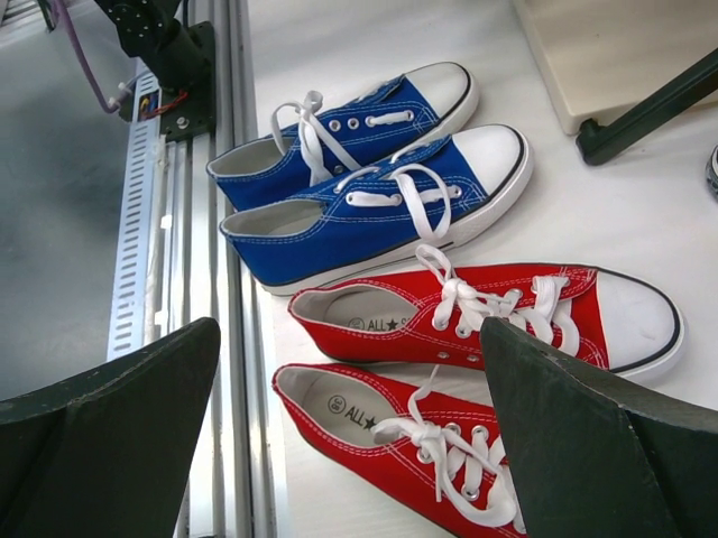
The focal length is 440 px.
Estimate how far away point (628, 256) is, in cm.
32.6
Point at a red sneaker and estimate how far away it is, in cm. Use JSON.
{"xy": [432, 453], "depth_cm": 24.1}
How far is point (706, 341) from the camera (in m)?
0.29
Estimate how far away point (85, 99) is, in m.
0.60
